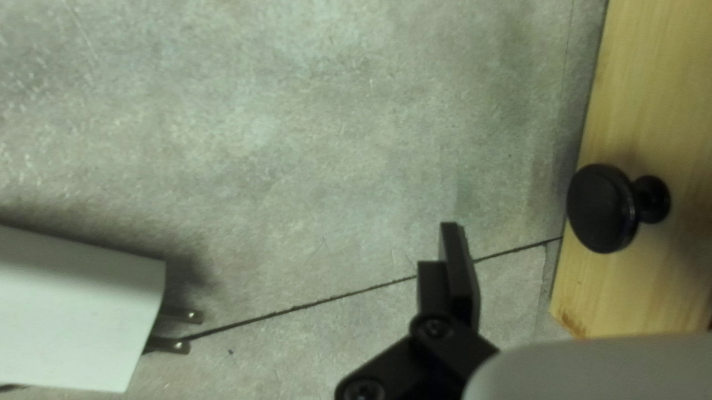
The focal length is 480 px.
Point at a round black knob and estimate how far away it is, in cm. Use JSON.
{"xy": [601, 208], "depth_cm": 17.0}
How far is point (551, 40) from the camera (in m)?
0.177
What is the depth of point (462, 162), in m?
0.187
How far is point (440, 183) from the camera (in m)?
0.187
